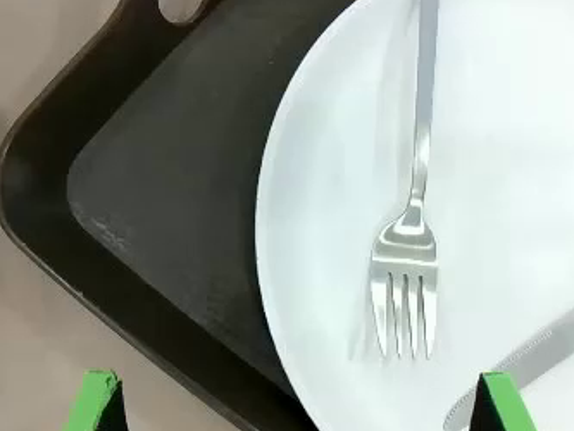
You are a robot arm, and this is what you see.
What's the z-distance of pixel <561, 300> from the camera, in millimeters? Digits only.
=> 253
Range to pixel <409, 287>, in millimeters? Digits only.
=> 243
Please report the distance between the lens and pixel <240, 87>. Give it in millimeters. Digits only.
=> 250
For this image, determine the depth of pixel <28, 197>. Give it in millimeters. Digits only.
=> 231
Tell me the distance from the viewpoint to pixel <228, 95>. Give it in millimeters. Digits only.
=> 248
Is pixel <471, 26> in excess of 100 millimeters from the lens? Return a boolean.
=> true
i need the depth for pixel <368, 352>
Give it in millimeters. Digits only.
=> 231
